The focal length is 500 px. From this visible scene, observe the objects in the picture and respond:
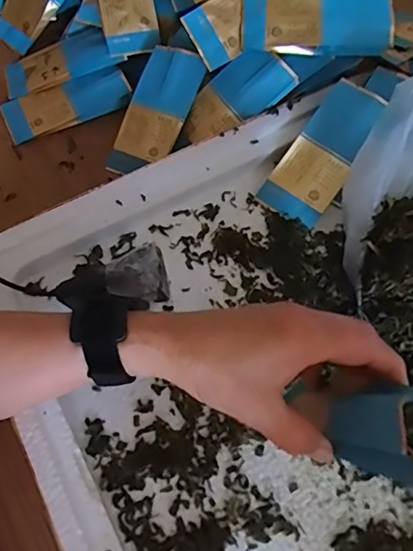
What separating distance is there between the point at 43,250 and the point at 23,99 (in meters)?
0.195

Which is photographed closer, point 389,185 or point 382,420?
point 382,420

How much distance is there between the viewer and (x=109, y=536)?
0.324 metres

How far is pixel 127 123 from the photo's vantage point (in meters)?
0.457

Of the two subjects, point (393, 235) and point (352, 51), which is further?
point (352, 51)

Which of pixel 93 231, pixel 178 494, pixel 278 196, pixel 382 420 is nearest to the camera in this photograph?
pixel 382 420

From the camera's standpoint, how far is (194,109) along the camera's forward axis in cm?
45.9

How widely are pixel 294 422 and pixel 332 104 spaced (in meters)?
0.275

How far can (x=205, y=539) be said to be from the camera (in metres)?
0.344

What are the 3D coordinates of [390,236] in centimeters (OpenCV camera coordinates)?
(12.7, -3.0, 36.5)

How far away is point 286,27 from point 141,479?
382 mm

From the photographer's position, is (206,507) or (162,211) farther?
(162,211)

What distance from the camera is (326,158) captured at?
437mm

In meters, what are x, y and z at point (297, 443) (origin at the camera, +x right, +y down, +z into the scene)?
(0.048, 0.090, 0.298)

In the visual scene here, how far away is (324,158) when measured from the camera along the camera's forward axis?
17.20 inches

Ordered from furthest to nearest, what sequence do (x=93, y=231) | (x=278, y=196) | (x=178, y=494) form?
1. (x=278, y=196)
2. (x=93, y=231)
3. (x=178, y=494)

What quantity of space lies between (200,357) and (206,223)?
0.557 feet

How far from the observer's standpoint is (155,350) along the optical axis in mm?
293

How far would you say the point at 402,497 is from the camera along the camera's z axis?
0.376 metres

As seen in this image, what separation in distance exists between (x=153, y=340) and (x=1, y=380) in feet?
0.320

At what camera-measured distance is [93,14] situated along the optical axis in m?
0.490

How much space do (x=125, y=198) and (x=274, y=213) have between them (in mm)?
132

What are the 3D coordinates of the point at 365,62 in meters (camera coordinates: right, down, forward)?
(0.150, -0.204, 0.470)
